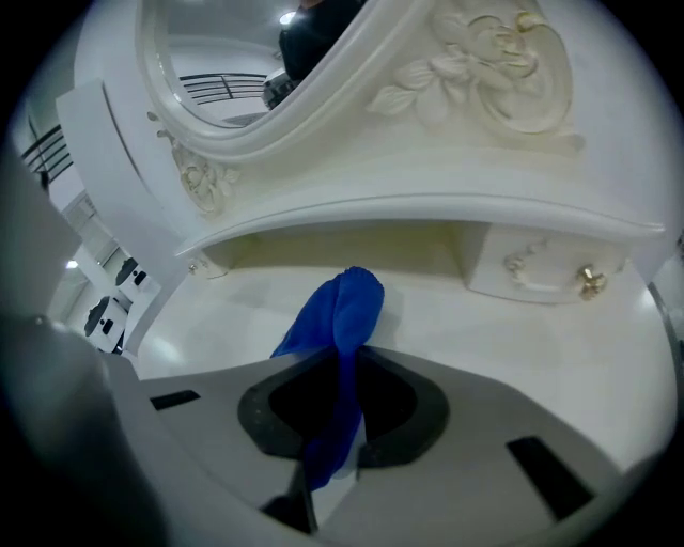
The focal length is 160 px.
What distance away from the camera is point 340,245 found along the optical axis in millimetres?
220

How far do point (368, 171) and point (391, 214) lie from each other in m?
0.124

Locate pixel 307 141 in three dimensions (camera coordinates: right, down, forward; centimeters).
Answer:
(-4.7, -15.9, 16.6)

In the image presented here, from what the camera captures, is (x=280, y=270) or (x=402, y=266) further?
(x=280, y=270)

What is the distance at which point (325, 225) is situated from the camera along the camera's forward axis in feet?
0.798

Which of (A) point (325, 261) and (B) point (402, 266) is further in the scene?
(A) point (325, 261)

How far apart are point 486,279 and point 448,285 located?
3.5cm

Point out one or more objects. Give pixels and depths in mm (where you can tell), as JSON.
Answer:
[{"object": "small bright-blue fabric cloth", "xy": [345, 311], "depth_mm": 112}, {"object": "smooth white tabletop", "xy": [514, 343]}]

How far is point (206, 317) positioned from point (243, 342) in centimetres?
12.4

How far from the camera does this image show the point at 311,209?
0.335 feet

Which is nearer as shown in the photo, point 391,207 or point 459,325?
point 391,207

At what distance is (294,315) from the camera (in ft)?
0.537

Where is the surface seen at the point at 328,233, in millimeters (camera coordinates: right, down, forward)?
(-26, -58, 250)

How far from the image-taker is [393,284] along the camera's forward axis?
15.1 cm

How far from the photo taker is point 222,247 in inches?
10.50

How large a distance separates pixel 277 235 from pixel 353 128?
22.3cm

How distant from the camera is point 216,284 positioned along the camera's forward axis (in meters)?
0.274

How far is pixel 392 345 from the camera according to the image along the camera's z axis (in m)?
0.114
